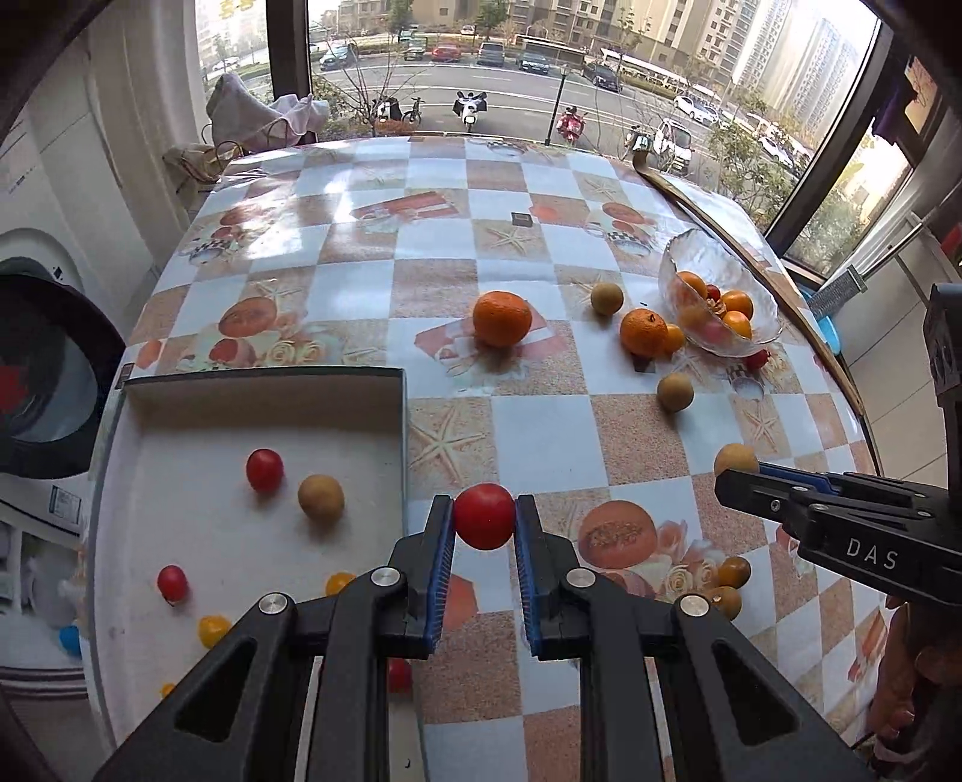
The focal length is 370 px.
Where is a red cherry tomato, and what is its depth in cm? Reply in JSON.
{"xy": [482, 509], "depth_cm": 11.1}
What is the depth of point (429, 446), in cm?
21.2
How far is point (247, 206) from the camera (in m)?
0.303
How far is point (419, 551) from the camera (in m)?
0.090
